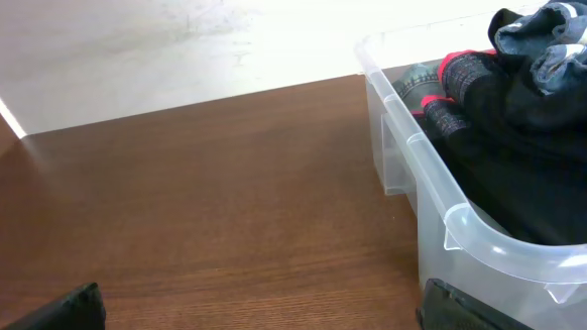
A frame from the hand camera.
State the distance between the gripper fingertips and the container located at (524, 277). A rough figure will do.
9 cm

In the photo, does the blue-grey garment located at (545, 36) appear to the left of the hand? Reply YES or NO.
NO

Camera-to-blue-grey garment located at (545, 36) range? A rough figure will do.
21 cm

In its own camera frame, must the tool tip rise or drop to point straight at the blue-grey garment located at (545, 36)?
Up

